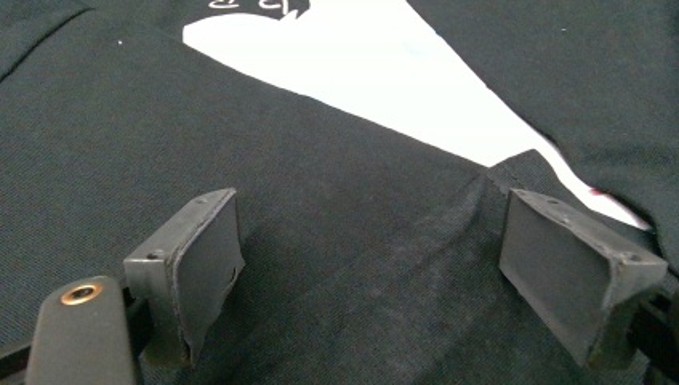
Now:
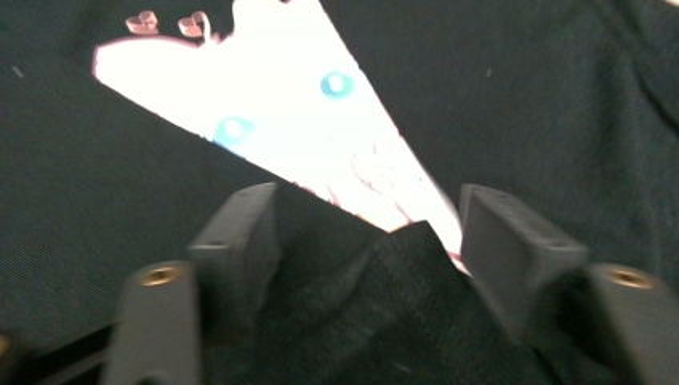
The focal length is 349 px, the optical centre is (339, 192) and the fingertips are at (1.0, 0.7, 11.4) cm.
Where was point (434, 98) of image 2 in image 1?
[514, 55]
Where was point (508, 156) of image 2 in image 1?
[599, 99]
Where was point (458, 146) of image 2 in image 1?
[547, 93]
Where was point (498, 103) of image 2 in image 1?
[578, 55]
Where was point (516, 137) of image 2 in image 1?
[603, 83]
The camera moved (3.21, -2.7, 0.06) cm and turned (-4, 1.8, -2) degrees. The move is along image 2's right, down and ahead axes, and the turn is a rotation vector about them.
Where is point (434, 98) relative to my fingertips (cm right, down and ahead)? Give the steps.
Match in image 1: (514, 55)
Lens distortion: small
Corrected for the turn = (514, 55) rotated by (4, -1.8, 2) degrees = (511, 35)
Shift in x = 511 - 434 = 77 px
Pixels from centre = 511 - 339 = 172 px
Depth = (focal length * move right - pixels from centre * move ahead) / shift = (349 * 3.21 - 172 * 0.06) / 77 = (1120.29 - 10.32) / 77 = 1109.97 / 77 = 14.4 cm
Right of the camera = (x - centre x) * depth / focal length = (434 - 339) * 14.4 / 349 = 3.9 cm
Down from the camera = (y - centre y) * depth / focal length = (98 - 192) * 14.4 / 349 = -3.9 cm
From the fingertips = (right, down, depth) - fingertips = (3.9, -3.9, 14.4) - (1.0, 0.7, 11.4) = (2.9, -4.6, 3.0) cm
Between the fingers? no
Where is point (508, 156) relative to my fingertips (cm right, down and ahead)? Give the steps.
Match in image 1: (599, 99)
Lens distortion: small
Corrected for the turn = (599, 99) rotated by (4, -1.8, 2) degrees = (591, 84)
Shift in x = 591 - 508 = 83 px
Pixels from centre = 591 - 339 = 252 px
Depth = (focal length * move right - pixels from centre * move ahead) / shift = (349 * 3.21 - 252 * 0.06) / 83 = (1120.29 - 15.12) / 83 = 1105.17 / 83 = 13.3 cm
Right of the camera = (x - centre x) * depth / focal length = (508 - 339) * 13.3 / 349 = 6.4 cm
Down from the camera = (y - centre y) * depth / focal length = (156 - 192) * 13.3 / 349 = -1.4 cm
From the fingertips = (right, down, depth) - fingertips = (6.4, -1.4, 13.3) - (1.0, 0.7, 11.4) = (5.4, -2.1, 1.9) cm
Between the fingers? no
